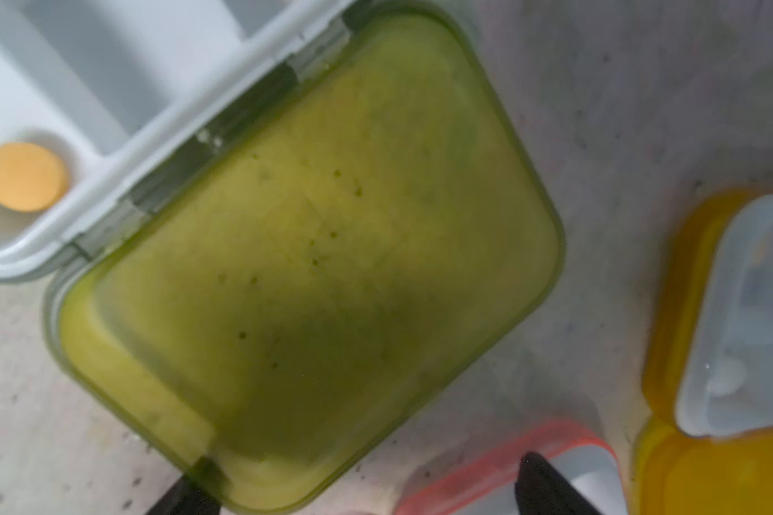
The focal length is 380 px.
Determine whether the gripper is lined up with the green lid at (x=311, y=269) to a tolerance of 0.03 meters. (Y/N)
N
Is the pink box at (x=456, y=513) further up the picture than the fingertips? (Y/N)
N
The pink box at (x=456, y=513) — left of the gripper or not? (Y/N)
N
